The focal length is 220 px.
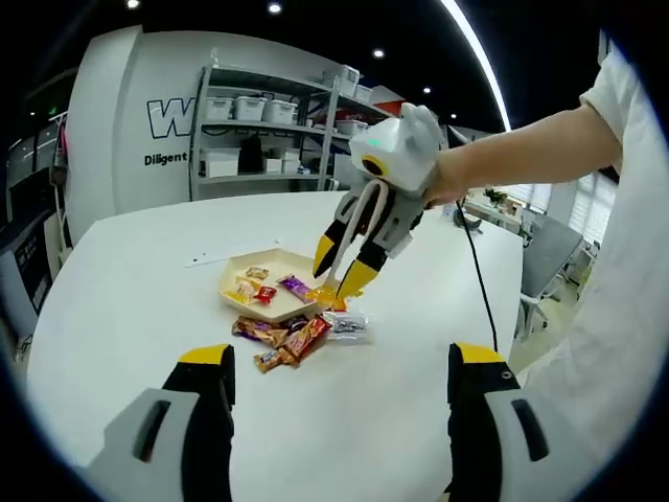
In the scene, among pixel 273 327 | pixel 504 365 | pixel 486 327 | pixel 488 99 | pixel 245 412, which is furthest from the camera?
pixel 488 99

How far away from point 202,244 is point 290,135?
9.021 feet

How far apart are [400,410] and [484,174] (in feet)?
0.999

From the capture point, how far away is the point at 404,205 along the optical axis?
0.693 feet

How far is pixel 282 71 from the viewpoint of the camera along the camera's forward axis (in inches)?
85.25

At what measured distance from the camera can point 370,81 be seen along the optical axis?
3146mm

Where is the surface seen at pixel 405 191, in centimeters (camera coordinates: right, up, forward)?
(6.4, 5.7, 20.2)

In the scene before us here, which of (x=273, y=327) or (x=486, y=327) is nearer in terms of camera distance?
(x=273, y=327)

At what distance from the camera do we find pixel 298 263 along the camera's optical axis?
1.544ft

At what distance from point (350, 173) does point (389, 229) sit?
9.145 feet

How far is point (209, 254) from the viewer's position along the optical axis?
47.1 centimetres

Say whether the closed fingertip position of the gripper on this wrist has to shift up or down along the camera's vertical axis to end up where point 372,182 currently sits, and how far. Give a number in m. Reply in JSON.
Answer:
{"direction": "up", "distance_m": 0.117}

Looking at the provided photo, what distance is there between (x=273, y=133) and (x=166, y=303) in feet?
9.457

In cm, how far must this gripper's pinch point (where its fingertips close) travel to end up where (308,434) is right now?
15.6

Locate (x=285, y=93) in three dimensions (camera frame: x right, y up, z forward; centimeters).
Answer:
(-72.6, 214.3, 240.4)

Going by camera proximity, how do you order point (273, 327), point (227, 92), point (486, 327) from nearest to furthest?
point (273, 327)
point (486, 327)
point (227, 92)

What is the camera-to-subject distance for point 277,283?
0.412 m

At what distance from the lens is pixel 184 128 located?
1781 mm

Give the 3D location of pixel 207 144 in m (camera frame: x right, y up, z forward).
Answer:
(-1.557, 1.250, 2.060)

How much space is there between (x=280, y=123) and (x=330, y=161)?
1020 mm

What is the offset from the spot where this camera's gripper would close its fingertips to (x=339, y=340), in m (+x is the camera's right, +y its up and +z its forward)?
(0.003, -0.085, 0.191)

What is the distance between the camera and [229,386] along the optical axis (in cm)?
7.6

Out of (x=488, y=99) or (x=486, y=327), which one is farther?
(x=488, y=99)

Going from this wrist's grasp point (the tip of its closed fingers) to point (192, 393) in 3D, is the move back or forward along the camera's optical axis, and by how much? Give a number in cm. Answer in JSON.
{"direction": "back", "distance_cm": 6.9}

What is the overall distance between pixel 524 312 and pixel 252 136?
10.100ft

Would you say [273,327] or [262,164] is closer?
[273,327]

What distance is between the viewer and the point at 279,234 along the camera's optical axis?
0.649 metres
